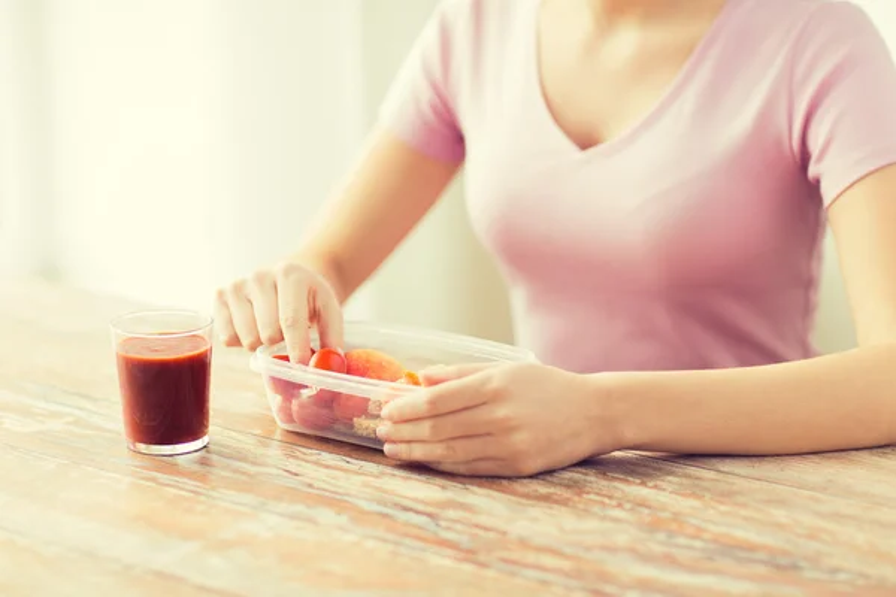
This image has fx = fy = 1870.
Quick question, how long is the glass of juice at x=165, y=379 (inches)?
around 3.9in

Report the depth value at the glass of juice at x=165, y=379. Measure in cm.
around 124.8cm

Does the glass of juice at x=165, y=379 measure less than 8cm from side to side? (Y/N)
Y

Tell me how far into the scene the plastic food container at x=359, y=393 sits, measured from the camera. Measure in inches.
around 49.0in

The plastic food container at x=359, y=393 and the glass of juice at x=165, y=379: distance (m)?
around 0.130m

